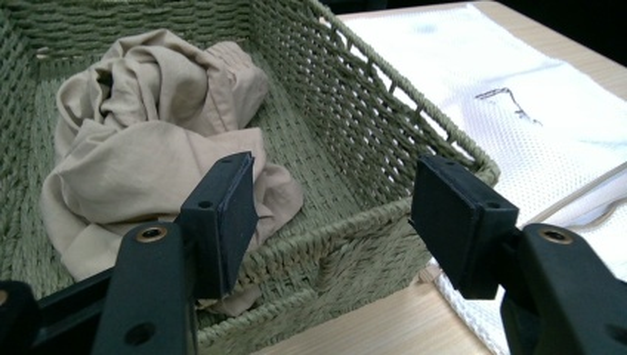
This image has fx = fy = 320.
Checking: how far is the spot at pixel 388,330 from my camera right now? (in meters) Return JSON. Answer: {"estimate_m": 0.209}
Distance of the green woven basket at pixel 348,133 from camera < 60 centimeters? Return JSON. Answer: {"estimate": true}
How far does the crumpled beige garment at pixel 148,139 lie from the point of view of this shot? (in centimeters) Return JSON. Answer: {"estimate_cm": 18.9}
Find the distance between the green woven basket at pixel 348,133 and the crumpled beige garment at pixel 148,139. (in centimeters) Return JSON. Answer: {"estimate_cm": 14.6}
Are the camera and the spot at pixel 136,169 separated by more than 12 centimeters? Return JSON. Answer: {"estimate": true}
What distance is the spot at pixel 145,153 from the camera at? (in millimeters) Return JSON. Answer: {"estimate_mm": 185}
